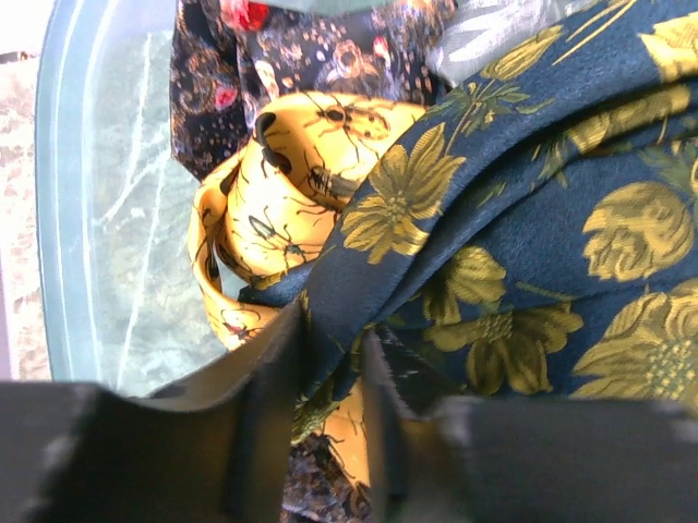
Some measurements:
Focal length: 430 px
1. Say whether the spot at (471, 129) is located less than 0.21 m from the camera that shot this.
yes
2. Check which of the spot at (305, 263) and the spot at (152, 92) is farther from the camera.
spot at (152, 92)
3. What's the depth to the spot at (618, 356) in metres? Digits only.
0.106
